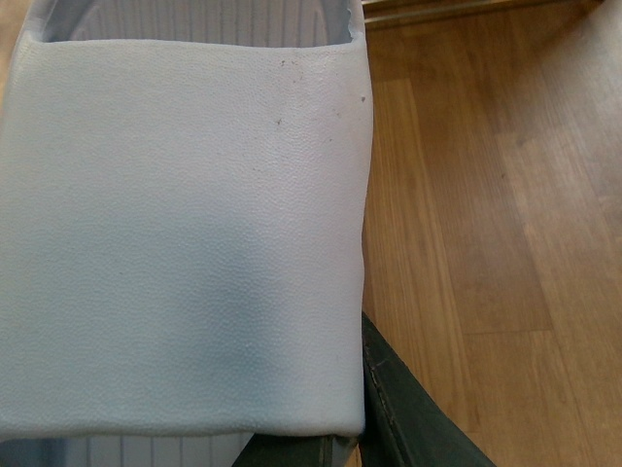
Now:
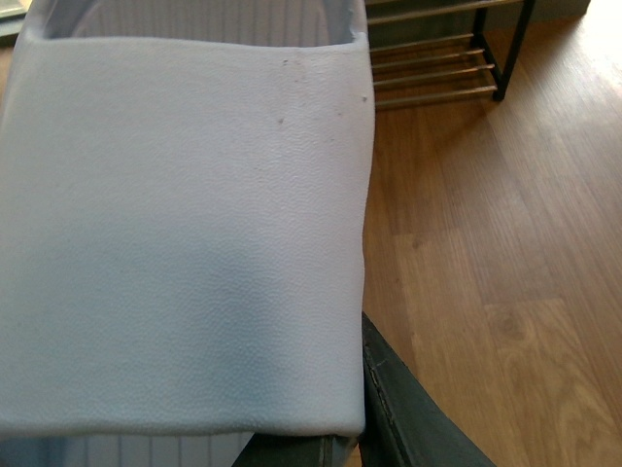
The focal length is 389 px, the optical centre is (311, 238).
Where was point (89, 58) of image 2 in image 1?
moved
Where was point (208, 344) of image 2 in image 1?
moved
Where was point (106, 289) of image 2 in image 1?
moved
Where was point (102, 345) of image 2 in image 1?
moved
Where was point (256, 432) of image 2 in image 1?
on the gripper
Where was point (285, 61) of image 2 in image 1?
moved
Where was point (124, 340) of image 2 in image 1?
moved
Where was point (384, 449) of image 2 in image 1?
on the gripper
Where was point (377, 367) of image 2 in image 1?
on the gripper
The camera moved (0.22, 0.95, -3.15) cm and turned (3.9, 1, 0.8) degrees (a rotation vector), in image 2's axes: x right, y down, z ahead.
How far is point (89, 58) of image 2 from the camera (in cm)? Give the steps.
In image 1: it moved, so can't triangulate
Estimated depth ≈ 7.5 cm
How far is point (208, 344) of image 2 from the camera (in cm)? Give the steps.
In image 1: it moved, so can't triangulate
Estimated depth ≈ 6.1 cm
